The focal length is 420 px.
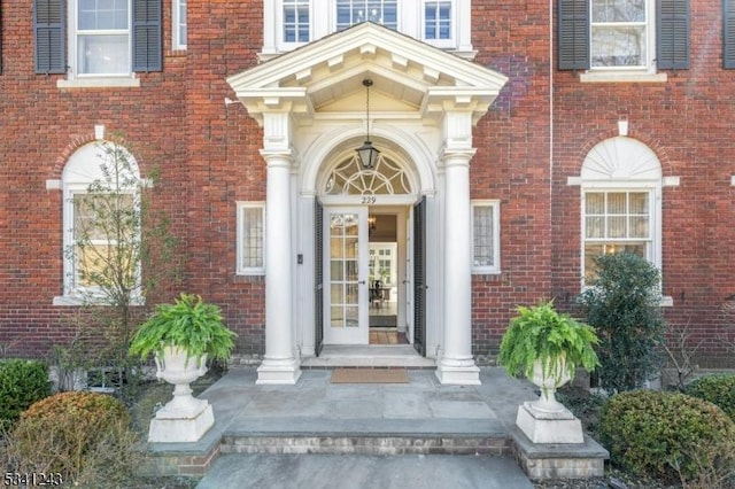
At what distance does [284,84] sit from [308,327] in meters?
3.52

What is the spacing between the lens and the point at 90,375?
248 inches

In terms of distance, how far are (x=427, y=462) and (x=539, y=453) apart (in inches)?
39.7

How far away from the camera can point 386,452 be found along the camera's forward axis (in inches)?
165

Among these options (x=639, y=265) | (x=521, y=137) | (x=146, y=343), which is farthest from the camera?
(x=521, y=137)

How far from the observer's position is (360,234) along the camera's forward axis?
7.14m

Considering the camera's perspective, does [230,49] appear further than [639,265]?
Yes

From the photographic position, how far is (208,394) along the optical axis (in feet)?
17.5

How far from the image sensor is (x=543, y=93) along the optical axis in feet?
21.2

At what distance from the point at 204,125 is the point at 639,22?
287 inches

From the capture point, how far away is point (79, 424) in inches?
151

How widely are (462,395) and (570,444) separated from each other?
1.50 metres

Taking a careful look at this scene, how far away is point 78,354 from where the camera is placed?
5723 mm

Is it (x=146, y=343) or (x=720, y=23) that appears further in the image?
(x=720, y=23)

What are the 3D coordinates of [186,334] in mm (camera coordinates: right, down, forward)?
(-1707, 851, 4004)

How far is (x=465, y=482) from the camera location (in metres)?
3.68

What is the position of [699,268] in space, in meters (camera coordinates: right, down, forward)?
(5.40, 0.38, 6.89)

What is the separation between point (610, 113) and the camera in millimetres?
6867

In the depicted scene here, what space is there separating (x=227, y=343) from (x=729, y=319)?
7724 mm

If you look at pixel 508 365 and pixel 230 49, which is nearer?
pixel 508 365

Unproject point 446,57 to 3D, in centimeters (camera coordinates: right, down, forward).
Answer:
(101, -238, 542)

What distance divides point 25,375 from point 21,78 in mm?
5033

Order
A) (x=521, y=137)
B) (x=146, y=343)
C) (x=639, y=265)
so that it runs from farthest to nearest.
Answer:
(x=521, y=137) > (x=639, y=265) > (x=146, y=343)
